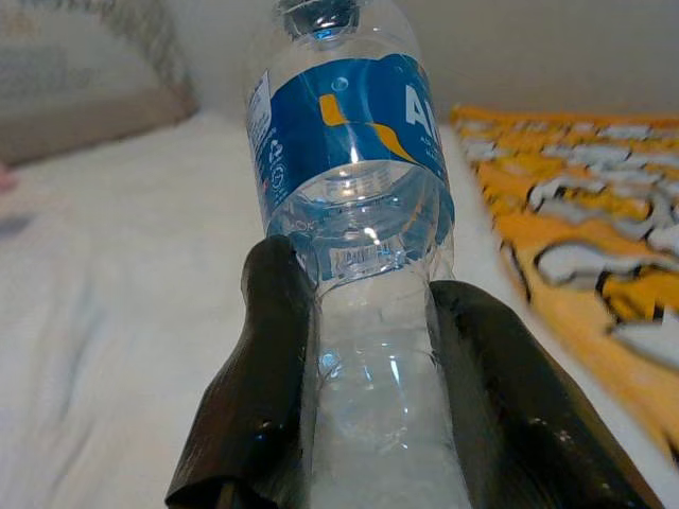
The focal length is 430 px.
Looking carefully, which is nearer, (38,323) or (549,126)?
(38,323)

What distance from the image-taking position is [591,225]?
1.610ft

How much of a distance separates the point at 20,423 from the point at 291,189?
0.252m

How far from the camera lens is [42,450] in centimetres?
24.0

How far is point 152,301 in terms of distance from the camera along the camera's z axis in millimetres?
373

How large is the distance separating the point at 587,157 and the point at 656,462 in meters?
0.686

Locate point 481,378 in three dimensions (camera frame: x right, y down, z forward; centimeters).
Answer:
(2.2, 2.0, 6.7)

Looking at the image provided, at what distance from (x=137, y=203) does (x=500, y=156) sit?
2.024 ft

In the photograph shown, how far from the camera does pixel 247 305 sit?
0.083 m

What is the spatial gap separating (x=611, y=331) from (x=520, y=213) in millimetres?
241

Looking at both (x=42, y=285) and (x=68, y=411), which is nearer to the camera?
(x=68, y=411)

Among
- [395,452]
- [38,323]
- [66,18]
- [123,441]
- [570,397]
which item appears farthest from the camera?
[66,18]

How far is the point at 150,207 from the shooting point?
58.6cm

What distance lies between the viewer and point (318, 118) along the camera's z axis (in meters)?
0.112

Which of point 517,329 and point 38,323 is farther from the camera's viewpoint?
point 38,323

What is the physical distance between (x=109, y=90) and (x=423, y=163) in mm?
1090

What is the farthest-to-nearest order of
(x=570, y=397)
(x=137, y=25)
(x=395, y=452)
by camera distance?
(x=137, y=25) > (x=395, y=452) > (x=570, y=397)

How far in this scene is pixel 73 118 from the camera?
89.8cm

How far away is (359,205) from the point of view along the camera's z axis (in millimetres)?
110

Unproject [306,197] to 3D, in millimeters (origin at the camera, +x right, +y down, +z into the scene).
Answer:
(-8, -14, 112)

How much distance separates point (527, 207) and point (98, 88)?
0.927m

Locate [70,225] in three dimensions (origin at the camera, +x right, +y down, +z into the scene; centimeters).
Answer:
(-32.3, -3.2, 52.2)

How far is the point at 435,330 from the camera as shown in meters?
0.099
